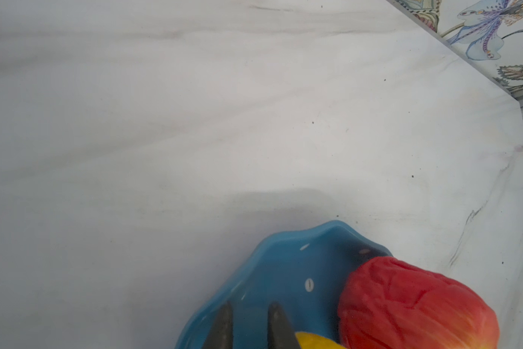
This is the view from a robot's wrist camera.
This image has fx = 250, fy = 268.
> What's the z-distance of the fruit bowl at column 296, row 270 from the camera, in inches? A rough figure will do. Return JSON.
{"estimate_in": 6}
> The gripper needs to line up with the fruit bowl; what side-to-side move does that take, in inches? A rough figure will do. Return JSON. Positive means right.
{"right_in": 1}
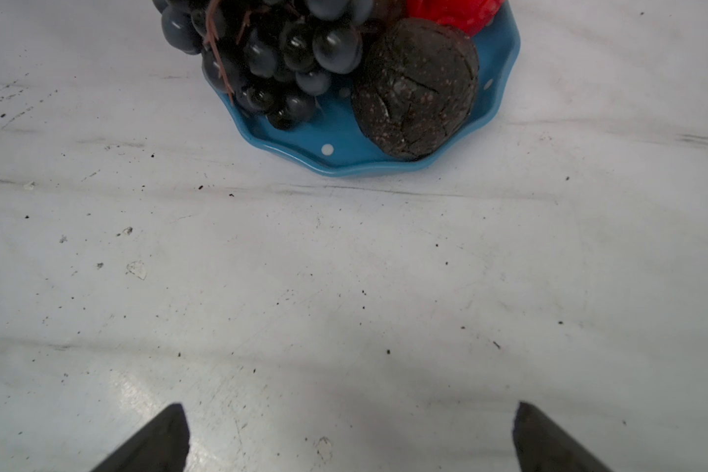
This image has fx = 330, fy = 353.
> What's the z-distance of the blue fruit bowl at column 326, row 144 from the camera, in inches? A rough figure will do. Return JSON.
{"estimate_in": 8}
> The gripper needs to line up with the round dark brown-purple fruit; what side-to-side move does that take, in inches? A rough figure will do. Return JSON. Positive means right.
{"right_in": 1}
